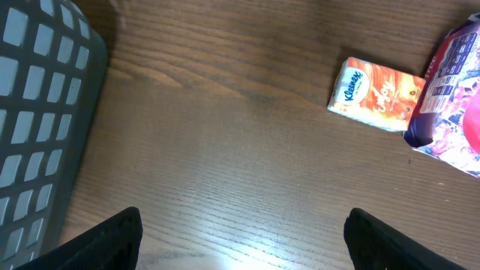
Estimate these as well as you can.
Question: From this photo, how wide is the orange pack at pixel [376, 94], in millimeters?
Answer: 76 millimeters

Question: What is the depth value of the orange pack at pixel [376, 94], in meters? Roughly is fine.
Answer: 0.23 meters

